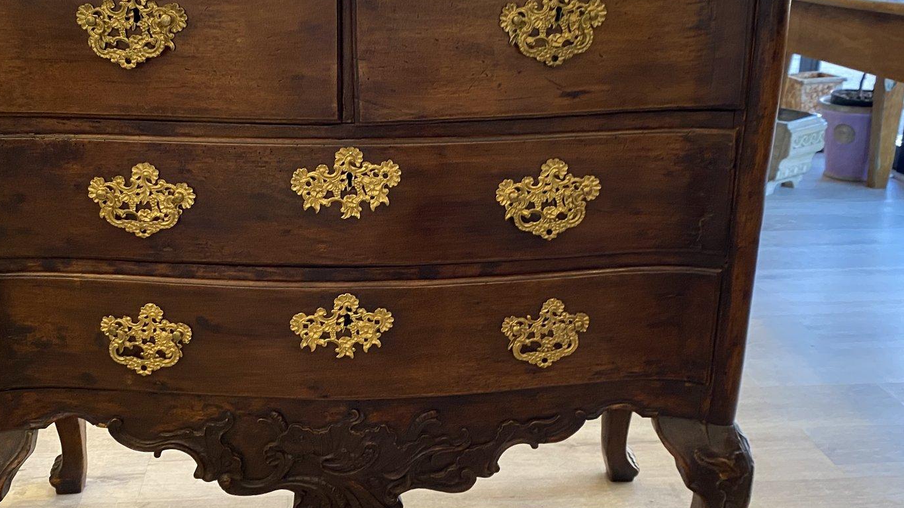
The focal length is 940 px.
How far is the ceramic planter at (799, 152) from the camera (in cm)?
347.9
